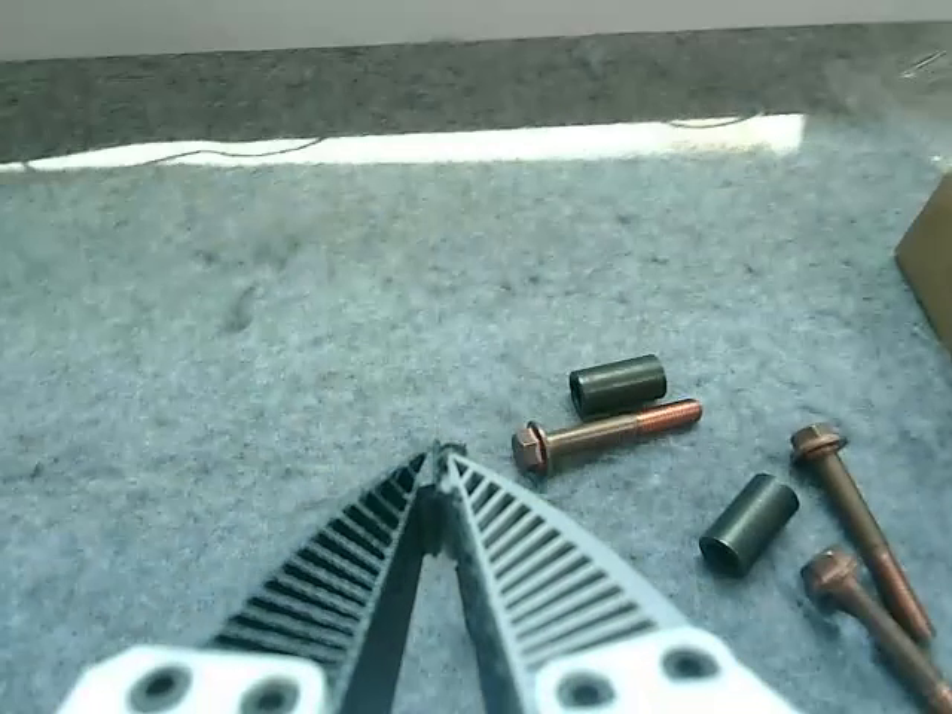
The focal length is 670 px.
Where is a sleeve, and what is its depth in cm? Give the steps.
Position in the image: (618, 384)
Edges: (571, 398), (666, 377)
Apparent size = √((666 − 571)² + (398 − 377)²) = 97 px
Actual size ≈ 3.7 cm
Depth = focal length × actual size ÷ apparent size = 670 × 3.7 ÷ 97 = 25.6 cm
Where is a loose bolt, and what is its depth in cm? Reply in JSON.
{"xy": [603, 432], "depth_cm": 25.0}
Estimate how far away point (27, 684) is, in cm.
20.7
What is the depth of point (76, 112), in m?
0.387
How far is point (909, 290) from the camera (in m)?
0.304
